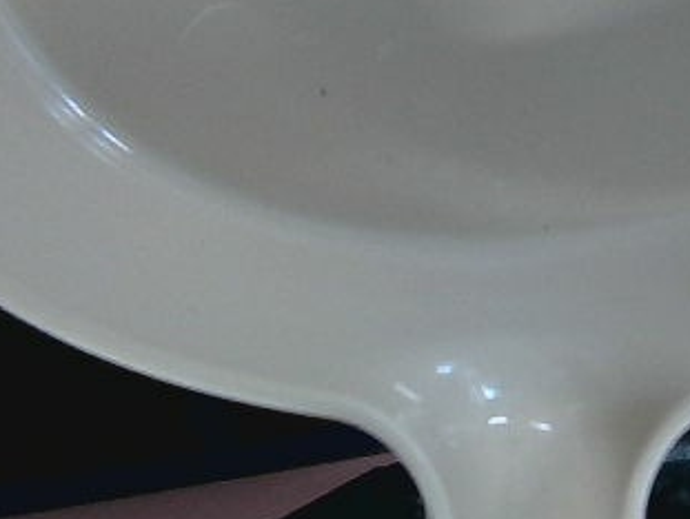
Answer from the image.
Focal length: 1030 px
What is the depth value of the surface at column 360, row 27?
19.1 cm
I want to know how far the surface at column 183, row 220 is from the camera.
18.7 cm
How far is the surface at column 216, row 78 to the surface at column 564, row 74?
6.4 cm
